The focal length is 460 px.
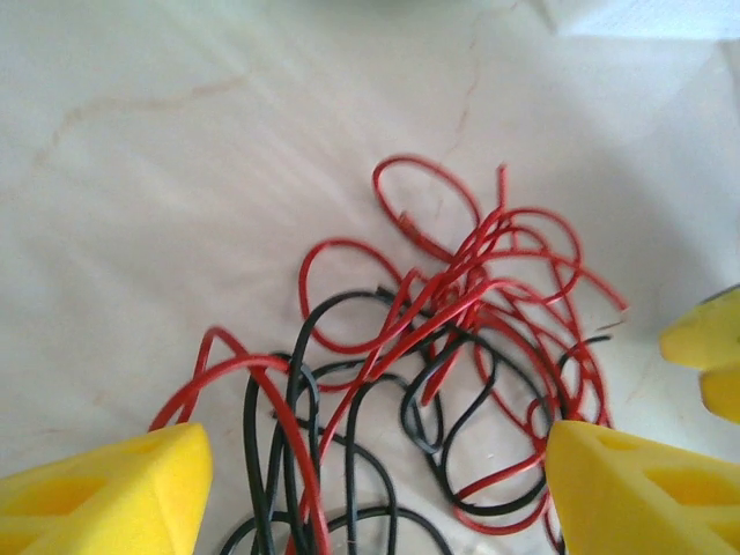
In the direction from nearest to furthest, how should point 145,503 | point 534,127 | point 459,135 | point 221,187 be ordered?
point 145,503
point 221,187
point 459,135
point 534,127

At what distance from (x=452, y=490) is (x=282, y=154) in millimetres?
158

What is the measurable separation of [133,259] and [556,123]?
260 millimetres

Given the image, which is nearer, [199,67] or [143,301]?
[143,301]

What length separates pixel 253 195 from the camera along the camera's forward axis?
7.36 inches

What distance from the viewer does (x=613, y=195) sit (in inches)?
11.56

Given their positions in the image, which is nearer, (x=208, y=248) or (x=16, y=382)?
(x=16, y=382)

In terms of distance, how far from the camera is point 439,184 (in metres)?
0.232

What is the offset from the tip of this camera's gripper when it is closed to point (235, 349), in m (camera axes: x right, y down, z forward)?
(-0.050, -0.009, 0.068)

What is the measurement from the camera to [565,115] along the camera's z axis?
0.979ft

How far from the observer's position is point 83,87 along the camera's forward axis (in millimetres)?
170

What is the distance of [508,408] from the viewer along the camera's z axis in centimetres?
20.7

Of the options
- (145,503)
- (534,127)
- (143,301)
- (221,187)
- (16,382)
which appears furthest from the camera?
(534,127)

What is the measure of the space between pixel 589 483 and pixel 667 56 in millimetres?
442

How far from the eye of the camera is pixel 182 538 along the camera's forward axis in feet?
0.270

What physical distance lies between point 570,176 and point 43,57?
0.271 m

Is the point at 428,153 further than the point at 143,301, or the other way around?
the point at 428,153

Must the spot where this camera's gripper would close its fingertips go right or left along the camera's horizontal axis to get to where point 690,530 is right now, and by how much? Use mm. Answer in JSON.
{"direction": "right", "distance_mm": 37}

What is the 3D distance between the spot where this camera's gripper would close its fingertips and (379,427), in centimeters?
9.0

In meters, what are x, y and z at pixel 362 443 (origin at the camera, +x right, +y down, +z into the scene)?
(-0.003, 0.064, 0.175)

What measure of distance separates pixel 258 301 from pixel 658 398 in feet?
0.753

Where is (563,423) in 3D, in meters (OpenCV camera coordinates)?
(0.037, 0.028, 0.087)

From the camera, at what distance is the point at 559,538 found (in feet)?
0.655

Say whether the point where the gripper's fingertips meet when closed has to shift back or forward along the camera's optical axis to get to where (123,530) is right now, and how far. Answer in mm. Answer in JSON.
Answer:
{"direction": "back", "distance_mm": 29}

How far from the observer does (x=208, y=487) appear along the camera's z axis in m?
0.095

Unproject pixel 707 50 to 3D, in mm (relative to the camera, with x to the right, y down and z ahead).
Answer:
(318, -214, 426)
